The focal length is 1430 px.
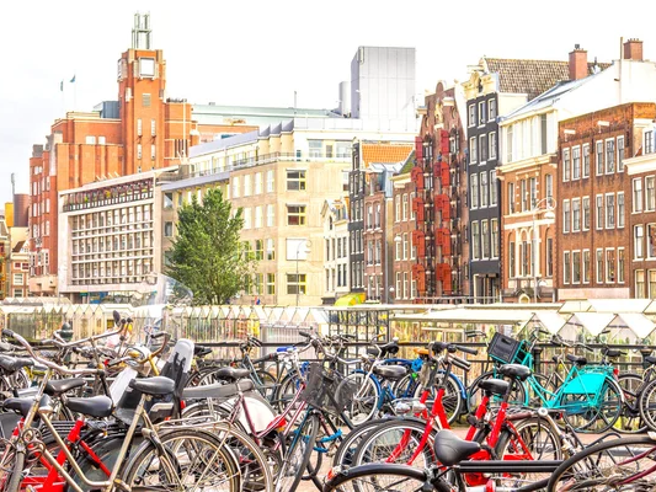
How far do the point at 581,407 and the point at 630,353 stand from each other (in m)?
4.08

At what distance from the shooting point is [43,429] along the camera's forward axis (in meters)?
8.97

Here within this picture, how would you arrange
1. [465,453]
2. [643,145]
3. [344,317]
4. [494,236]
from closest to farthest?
[465,453], [344,317], [643,145], [494,236]

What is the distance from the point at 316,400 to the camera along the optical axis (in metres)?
11.0

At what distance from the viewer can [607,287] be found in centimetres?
5988

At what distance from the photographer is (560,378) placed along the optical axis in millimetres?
17767

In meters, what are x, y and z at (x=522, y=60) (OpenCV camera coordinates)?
(10.07, -9.59, 73.71)

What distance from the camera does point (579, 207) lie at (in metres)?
63.1

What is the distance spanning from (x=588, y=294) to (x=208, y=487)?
5331 cm

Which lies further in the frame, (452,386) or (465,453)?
(452,386)

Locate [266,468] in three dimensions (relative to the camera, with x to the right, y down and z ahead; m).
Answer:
(-0.42, 1.52, 9.76)

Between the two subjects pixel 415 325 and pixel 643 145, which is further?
pixel 643 145

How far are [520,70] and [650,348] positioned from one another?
187 ft

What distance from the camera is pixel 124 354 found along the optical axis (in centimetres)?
1301

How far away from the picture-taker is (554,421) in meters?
10.1

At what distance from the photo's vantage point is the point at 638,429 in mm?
17351

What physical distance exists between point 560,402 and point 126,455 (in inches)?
356

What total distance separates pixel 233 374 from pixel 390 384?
17.3 ft

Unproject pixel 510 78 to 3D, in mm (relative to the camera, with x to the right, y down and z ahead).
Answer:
(9309, -8586, 72779)

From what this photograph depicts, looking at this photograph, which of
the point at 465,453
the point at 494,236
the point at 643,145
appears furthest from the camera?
the point at 494,236

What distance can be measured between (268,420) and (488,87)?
209 ft

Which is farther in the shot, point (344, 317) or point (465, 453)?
point (344, 317)

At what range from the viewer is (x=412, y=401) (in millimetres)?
10353
